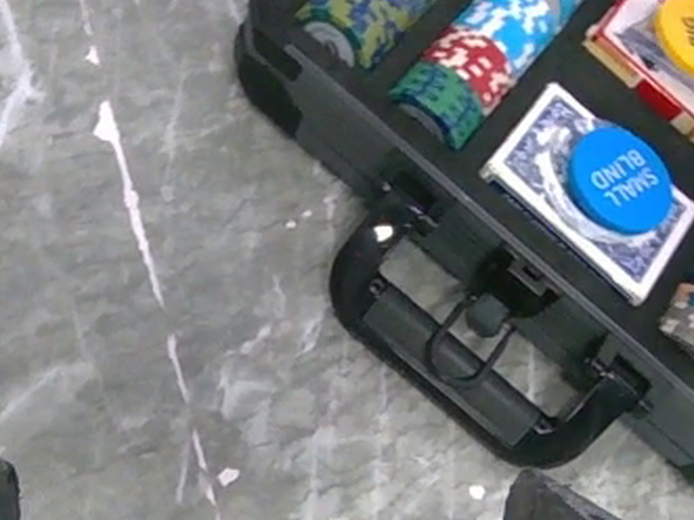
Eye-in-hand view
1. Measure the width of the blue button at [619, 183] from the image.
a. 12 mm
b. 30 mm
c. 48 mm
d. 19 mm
c
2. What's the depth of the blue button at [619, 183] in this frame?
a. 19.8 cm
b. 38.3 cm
b
